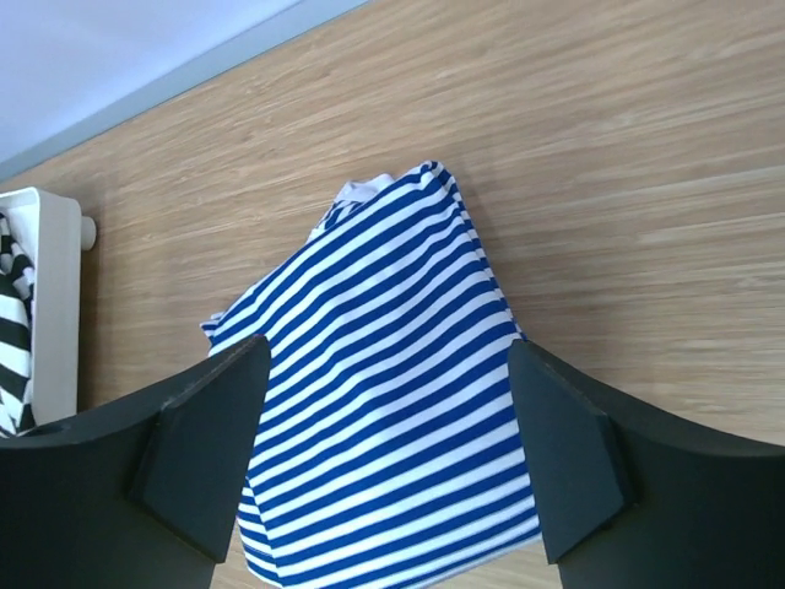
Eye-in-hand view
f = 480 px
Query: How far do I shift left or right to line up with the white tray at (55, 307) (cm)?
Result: 27.1 cm to the left
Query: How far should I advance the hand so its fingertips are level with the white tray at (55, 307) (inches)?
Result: about 6.1 in
